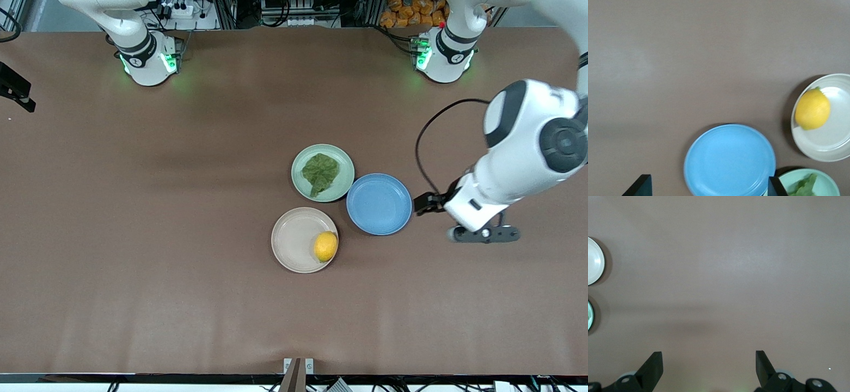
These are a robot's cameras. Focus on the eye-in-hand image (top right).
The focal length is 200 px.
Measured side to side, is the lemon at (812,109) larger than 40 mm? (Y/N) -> Y
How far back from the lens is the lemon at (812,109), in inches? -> Maybe 15.1 in.
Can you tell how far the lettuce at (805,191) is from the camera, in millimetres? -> 456 mm, roughly.
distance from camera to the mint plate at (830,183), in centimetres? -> Maybe 45.7 cm.
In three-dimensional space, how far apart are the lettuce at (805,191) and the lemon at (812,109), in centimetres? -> Just about 20.5 cm.
